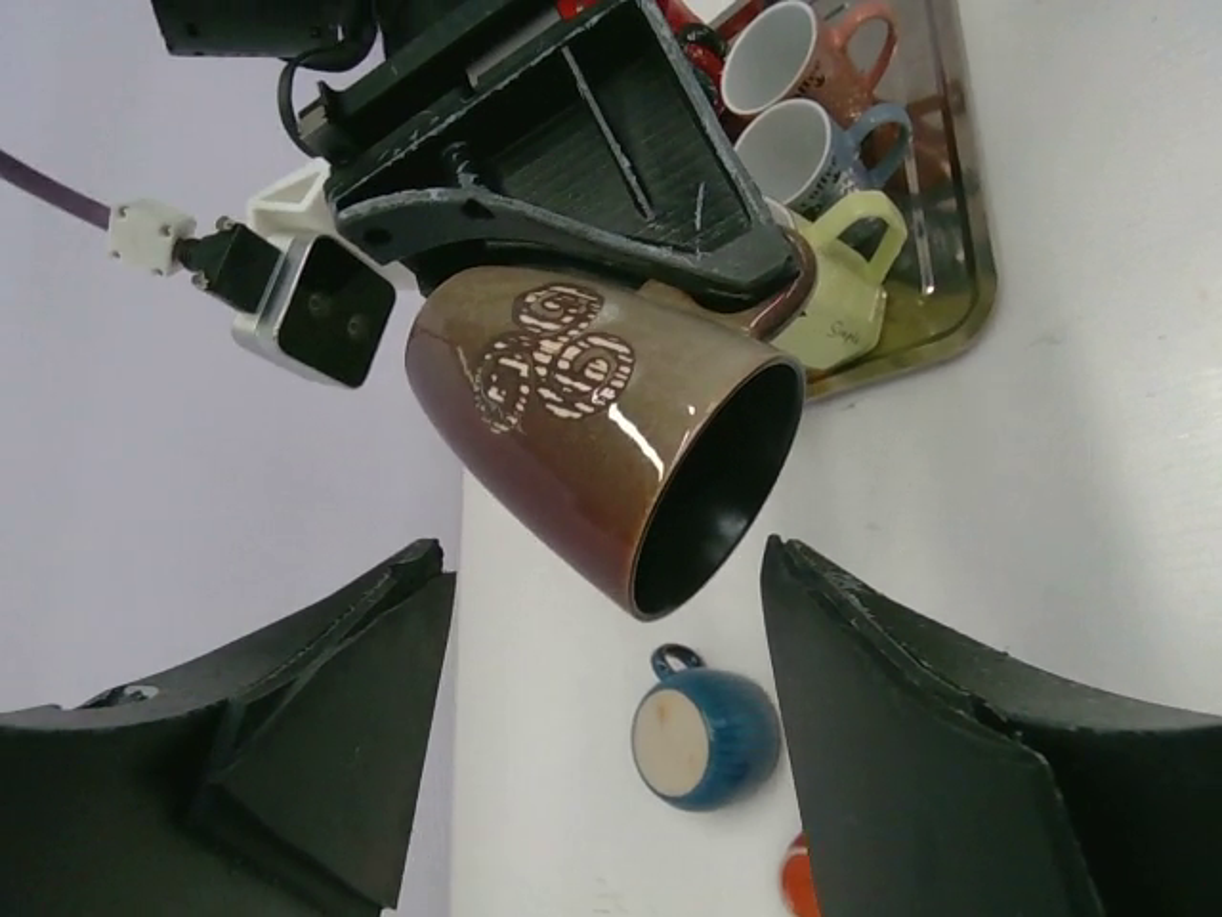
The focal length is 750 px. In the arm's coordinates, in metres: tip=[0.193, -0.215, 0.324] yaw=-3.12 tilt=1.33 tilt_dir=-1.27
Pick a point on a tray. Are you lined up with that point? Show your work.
Tray: pixel (944, 276)
Where the gripper would land, going straight down: (616, 557)
Offset right in the image ≈ -0.040 m, ignoring height (the point only appears right of the landing spot because of the viewpoint)
Offset up in the image ≈ 0.211 m
Image right, in the arm's axes = (cos(yaw), sin(yaw)) = (cos(-3.12), sin(-3.12)) = (-1.000, -0.022)
Image up, in the arm's axes = (-sin(yaw), cos(yaw)) = (0.022, -1.000)
Move = offset right × image right + offset up × image up = -0.040 × (-1.000, -0.022) + 0.211 × (0.022, -1.000) = (0.045, -0.210) m
Target = tip + move = (0.193, -0.215) + (0.045, -0.210) = (0.238, -0.425) m
Distance to move = √(0.045² + (-0.210)²) = 0.215 m
Lined up (within 0.02 m)? 0.215 ≥ 0.02, so no
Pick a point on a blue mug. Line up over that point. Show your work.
Blue mug: pixel (707, 726)
Where the gripper would land, going straight down: (616, 557)
Offset right in the image ≈ -0.193 m, ignoring height (the point only appears right of the landing spot because of the viewpoint)
Offset up in the image ≈ -0.035 m
Image right, in the arm's axes = (cos(yaw), sin(yaw)) = (cos(-3.12), sin(-3.12)) = (-1.000, -0.022)
Image up, in the arm's axes = (-sin(yaw), cos(yaw)) = (0.022, -1.000)
Move = offset right × image right + offset up × image up = -0.193 × (-1.000, -0.022) + (-0.035) × (0.022, -1.000) = (0.192, 0.039) m
Target = tip + move = (0.193, -0.215) + (0.192, 0.039) = (0.385, -0.176) m
Distance to move = √(0.192² + 0.039²) = 0.196 m
Lined up to begin with (within 0.02 m)? 0.196 ≥ 0.02, so no
